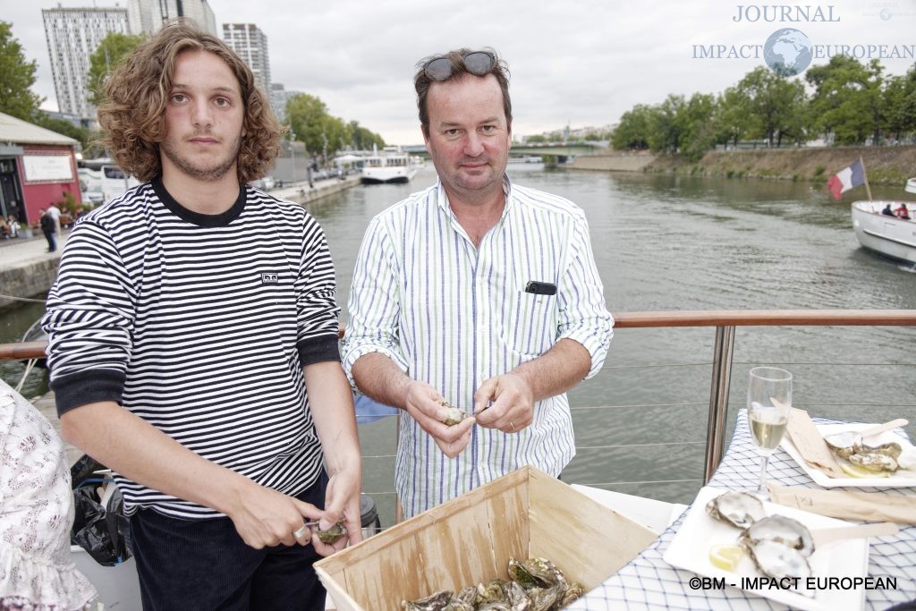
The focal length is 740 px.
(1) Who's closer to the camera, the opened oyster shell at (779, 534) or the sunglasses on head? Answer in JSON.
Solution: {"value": "opened oyster shell"}
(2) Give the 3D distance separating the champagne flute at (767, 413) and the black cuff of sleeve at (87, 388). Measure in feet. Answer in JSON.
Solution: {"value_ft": 3.5}
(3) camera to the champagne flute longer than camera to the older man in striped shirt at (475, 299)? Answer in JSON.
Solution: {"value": false}
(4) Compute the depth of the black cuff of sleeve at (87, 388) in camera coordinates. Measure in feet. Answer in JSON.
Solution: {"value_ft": 3.7}
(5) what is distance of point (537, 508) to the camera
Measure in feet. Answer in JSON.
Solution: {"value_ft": 4.4}
